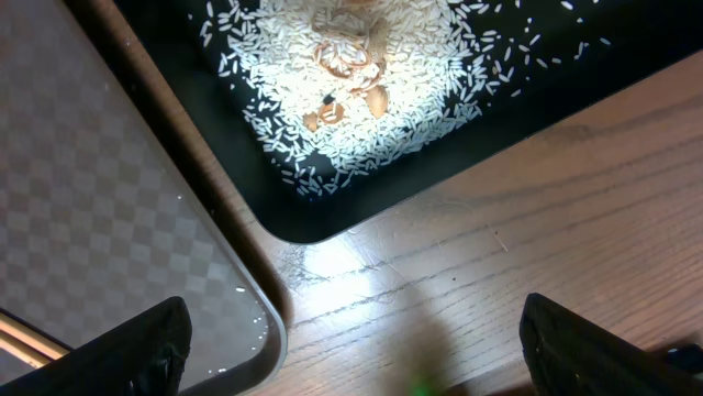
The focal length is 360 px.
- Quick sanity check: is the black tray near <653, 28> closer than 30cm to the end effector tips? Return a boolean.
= True
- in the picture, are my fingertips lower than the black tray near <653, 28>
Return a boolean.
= True
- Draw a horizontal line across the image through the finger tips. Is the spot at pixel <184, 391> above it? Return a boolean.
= False
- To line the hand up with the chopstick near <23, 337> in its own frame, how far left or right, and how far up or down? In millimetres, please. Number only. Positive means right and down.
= [-223, 117]
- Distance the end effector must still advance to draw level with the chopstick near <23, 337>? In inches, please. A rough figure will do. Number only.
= 4
